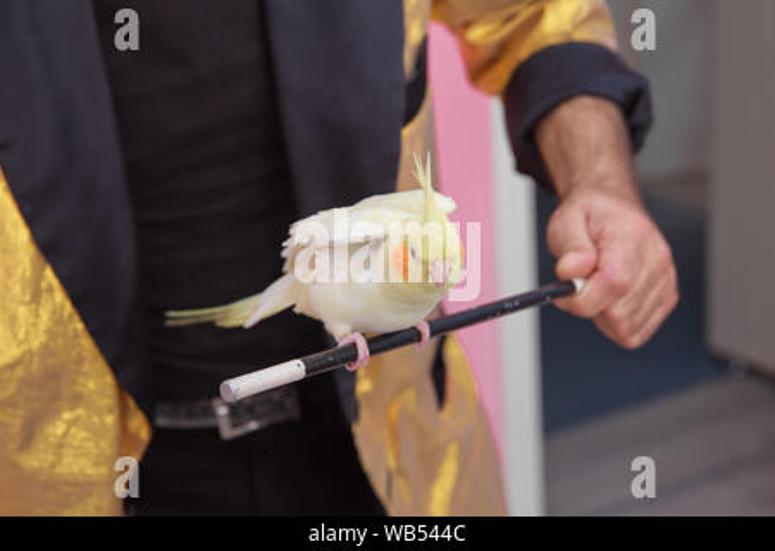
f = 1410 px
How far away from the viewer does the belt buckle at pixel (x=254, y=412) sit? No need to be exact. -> The camera is 150 centimetres from the belt buckle at pixel (x=254, y=412).
